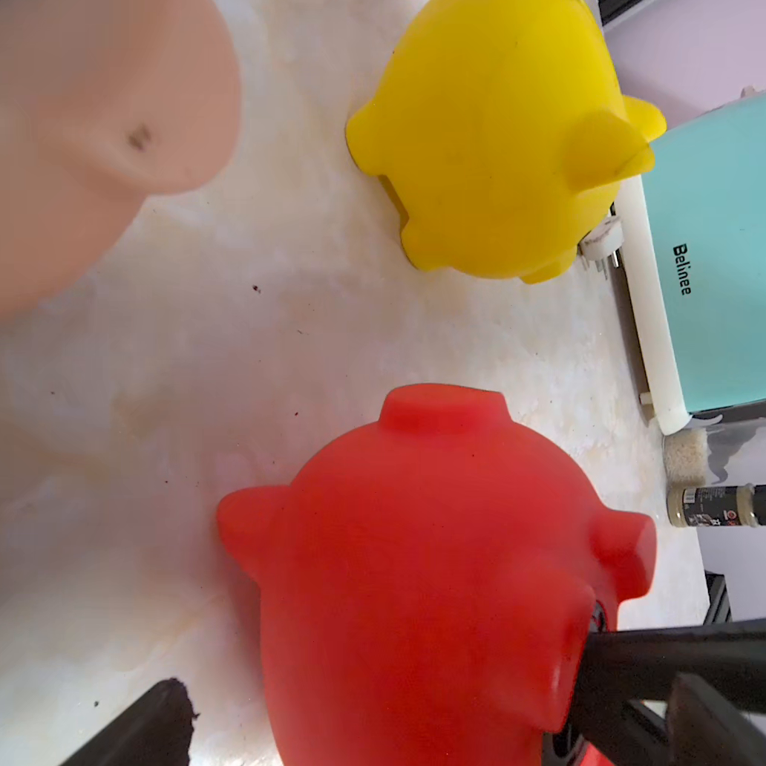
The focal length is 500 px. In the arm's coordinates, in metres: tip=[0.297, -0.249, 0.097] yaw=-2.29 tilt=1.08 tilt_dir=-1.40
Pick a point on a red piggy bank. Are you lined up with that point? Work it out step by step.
Red piggy bank: pixel (440, 558)
Going straight down, the gripper lands at: (393, 701)
Error right in the image ~ 0.005 m
Error up in the image ~ 0.027 m
Image right, in the arm's axes = (cos(yaw), sin(yaw)) = (cos(-2.29), sin(-2.29)) = (-0.659, -0.752)
Image up, in the arm's axes = (-sin(yaw), cos(yaw)) = (0.752, -0.659)
Move = error right * image right + error up * image up = 0.005 * (-0.659, -0.752) + 0.027 * (0.752, -0.659) = (0.017, -0.022) m
New position = tip + move = (0.297, -0.249) + (0.017, -0.022) = (0.314, -0.271) m
Length of the move = sqrt(0.017**2 + (-0.022)**2) = 0.028 m
Lined up (within 0.02 m)? 0.028 >= 0.02, so no
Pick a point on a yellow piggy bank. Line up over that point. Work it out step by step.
Yellow piggy bank: pixel (499, 131)
Going straight down, the gripper lands at: (393, 701)
Error right in the image ~ 0.054 m
Error up in the image ~ 0.175 m
Image right, in the arm's axes = (cos(yaw), sin(yaw)) = (cos(-2.29), sin(-2.29)) = (-0.659, -0.752)
Image up, in the arm's axes = (-sin(yaw), cos(yaw)) = (0.752, -0.659)
Move = error right * image right + error up * image up = 0.054 * (-0.659, -0.752) + 0.175 * (0.752, -0.659) = (0.096, -0.156) m
New position = tip + move = (0.297, -0.249) + (0.096, -0.156) = (0.393, -0.405) m
Length of the move = sqrt(0.096**2 + (-0.156)**2) = 0.183 m
Lined up already (within 0.02 m)? 0.183 >= 0.02, so no
